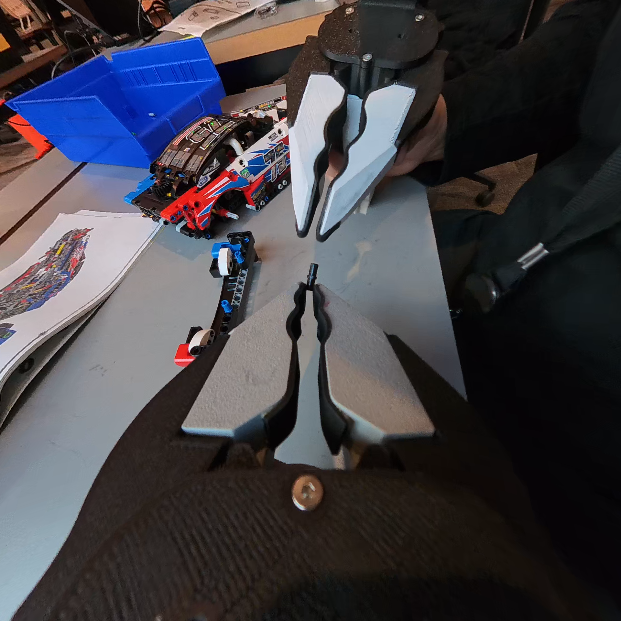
- Estimate how far from the lens the open instruction manual at [60, 268] is. Use centimetres. Leave out the unit.
= 30.9
- What distance separates point [297, 172] from the camera, in centimetres? Leave out the unit.
= 14.7
- How far does the camera sit from point [417, 611], in centimetres? Leave out the unit.
= 3.7
